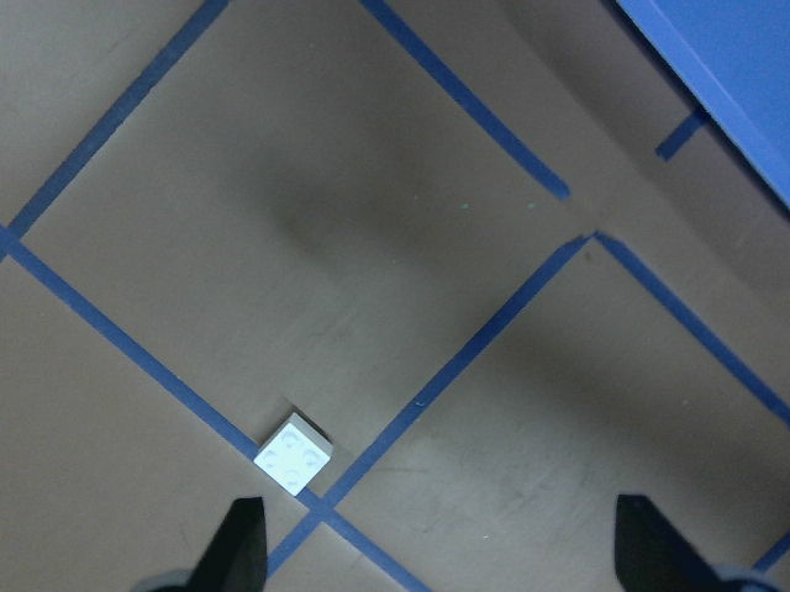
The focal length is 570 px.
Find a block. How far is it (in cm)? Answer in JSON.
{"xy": [298, 450], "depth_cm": 34.1}
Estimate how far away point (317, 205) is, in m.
0.325
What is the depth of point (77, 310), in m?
0.326
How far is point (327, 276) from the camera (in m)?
0.330
